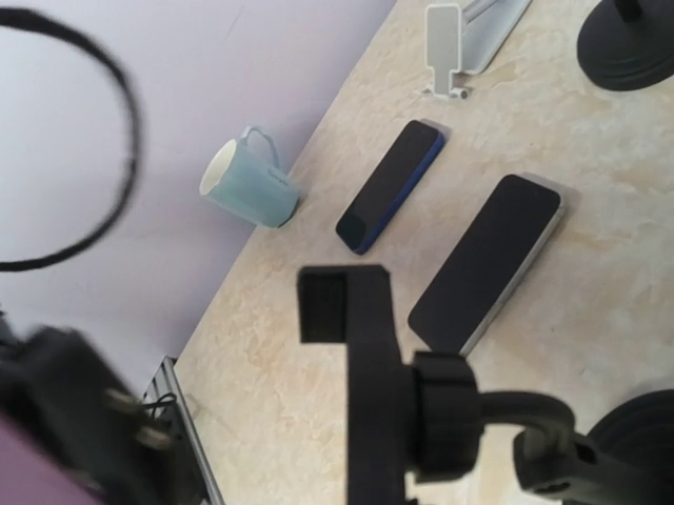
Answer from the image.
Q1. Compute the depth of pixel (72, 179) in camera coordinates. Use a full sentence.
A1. The z-distance from the camera to pixel (72, 179) is 0.691 m.

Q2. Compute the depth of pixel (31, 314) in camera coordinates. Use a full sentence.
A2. The z-distance from the camera to pixel (31, 314) is 0.715 m.

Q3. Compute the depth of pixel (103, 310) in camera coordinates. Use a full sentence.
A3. The z-distance from the camera to pixel (103, 310) is 0.763 m.

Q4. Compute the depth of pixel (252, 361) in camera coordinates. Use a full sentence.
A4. The z-distance from the camera to pixel (252, 361) is 0.604 m.

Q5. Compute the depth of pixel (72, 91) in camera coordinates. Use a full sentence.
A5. The z-distance from the camera to pixel (72, 91) is 0.658 m.

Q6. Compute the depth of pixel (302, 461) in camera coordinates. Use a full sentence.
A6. The z-distance from the camera to pixel (302, 461) is 0.455 m.

